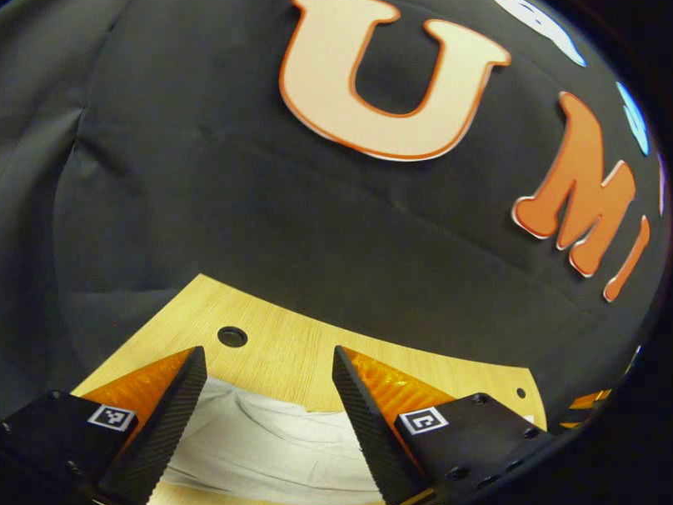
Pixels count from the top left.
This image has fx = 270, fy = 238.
Length of the straight line joining the surface at x=190, y=340 and the surface at x=442, y=338?
Options: 47.5 centimetres | 83.7 centimetres
47.5 centimetres

So how far away from us is the surface at x=391, y=333 in this picture?
Options: 51.6 centimetres | 29.8 centimetres | 10.0 centimetres | 17.2 centimetres
51.6 centimetres

Camera-to-surface at x=442, y=338 range?
Options: 48.6 centimetres | 82.1 centimetres
48.6 centimetres

